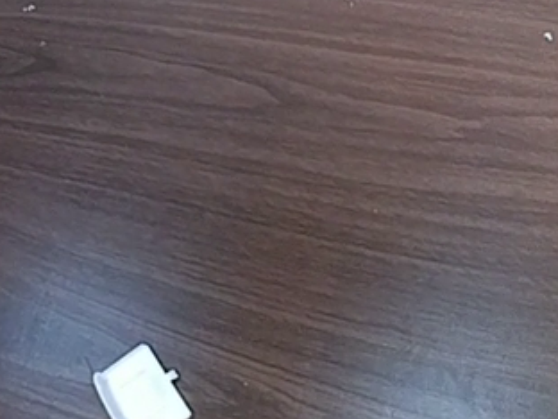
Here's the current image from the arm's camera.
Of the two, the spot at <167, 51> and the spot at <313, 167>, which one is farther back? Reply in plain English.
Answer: The spot at <167, 51>.
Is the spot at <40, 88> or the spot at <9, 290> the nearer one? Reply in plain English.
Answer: The spot at <9, 290> is closer.
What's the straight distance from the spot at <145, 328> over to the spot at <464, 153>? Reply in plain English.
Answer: It comes to 20.2 centimetres.
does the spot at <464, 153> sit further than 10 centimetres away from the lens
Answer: yes
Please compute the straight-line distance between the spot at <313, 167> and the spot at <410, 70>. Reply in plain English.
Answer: Just about 9.0 centimetres.
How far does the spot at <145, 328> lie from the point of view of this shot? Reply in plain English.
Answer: Approximately 32.2 centimetres.
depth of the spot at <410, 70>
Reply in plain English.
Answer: Roughly 36.8 centimetres from the viewpoint.
